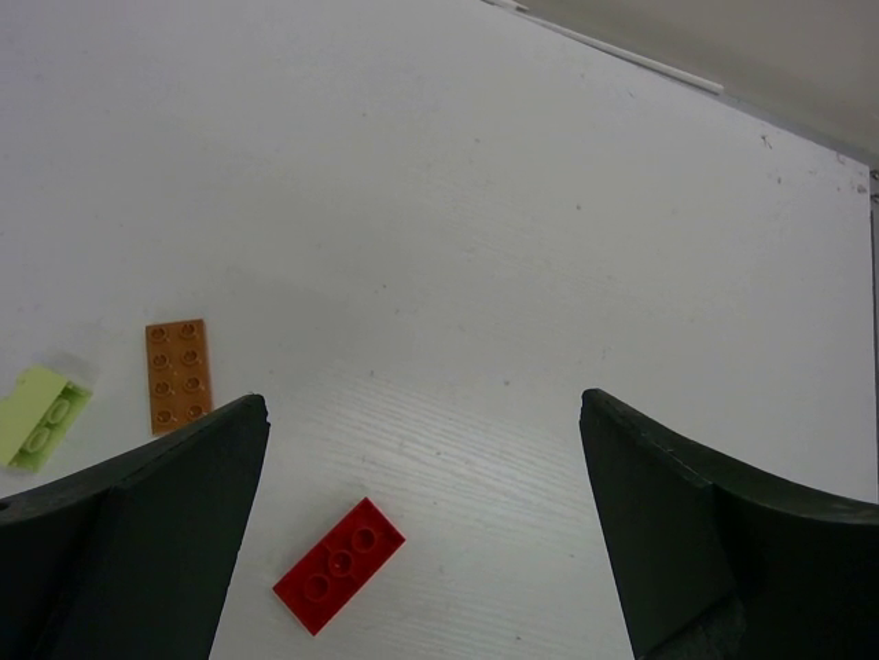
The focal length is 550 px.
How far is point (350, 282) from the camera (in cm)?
35.2
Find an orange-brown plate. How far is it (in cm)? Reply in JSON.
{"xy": [177, 374], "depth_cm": 30.2}
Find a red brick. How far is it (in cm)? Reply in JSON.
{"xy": [339, 564], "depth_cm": 27.8}
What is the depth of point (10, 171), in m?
0.33
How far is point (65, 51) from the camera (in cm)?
36.5
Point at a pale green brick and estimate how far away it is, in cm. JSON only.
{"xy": [39, 415], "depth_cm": 26.2}
